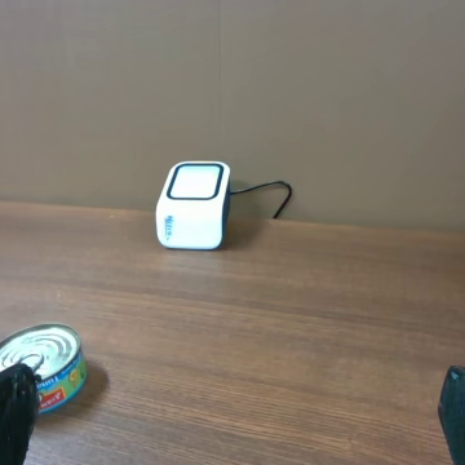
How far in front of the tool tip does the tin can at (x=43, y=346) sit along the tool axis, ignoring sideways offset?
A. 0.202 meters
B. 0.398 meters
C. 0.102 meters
A
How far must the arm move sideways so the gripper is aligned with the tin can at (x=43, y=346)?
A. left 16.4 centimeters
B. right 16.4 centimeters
A
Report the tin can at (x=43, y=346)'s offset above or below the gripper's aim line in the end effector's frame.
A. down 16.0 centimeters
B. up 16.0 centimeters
A
